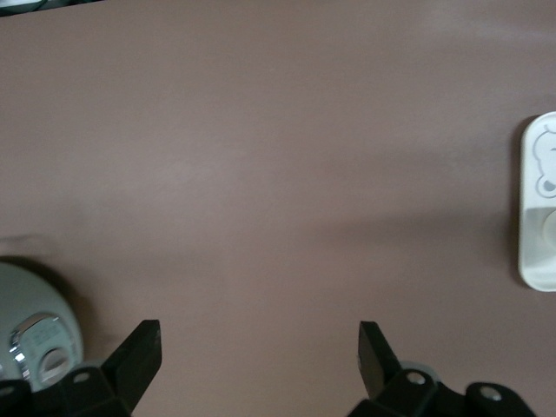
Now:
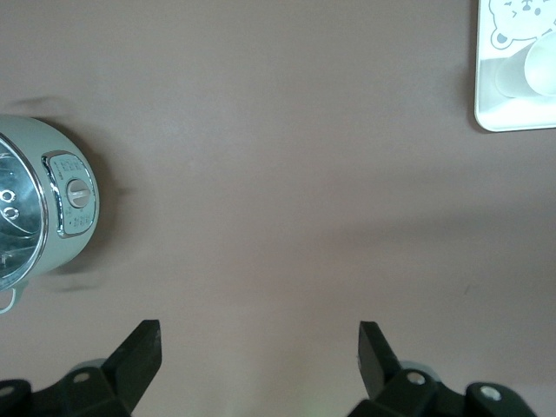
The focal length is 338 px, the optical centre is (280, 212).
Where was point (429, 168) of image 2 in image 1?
[464, 325]
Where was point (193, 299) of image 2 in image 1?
out of view
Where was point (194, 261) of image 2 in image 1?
out of view
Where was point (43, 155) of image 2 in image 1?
[14, 330]
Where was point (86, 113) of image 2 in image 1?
[72, 253]
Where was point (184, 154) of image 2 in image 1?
[180, 301]
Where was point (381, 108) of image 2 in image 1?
[408, 258]
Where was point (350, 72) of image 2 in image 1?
[372, 218]
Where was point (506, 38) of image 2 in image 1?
[554, 186]
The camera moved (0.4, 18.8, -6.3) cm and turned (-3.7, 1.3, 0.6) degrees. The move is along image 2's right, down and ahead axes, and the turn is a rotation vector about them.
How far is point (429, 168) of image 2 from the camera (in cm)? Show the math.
Match in image 1: (464, 325)
Lens distortion: small
Without the rotation = (464, 325) rotated by (3.7, -1.3, -0.6) degrees = (452, 298)
Shift in y = 298 − 168 = 130 px
Pixels from centre = 298 − 212 = 86 px
Depth = (focal length × move down − pixels from centre × move ahead) ÷ shift = (338 × 18.8 − 86 × (-6.3)) ÷ 130 = (6354.4 − (-541.8)) ÷ 130 = 6896.2 ÷ 130 = 53.0 cm
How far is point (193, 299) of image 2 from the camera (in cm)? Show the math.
Match in image 1: out of view, so can't triangulate
Estimated depth ≈ 58.4 cm
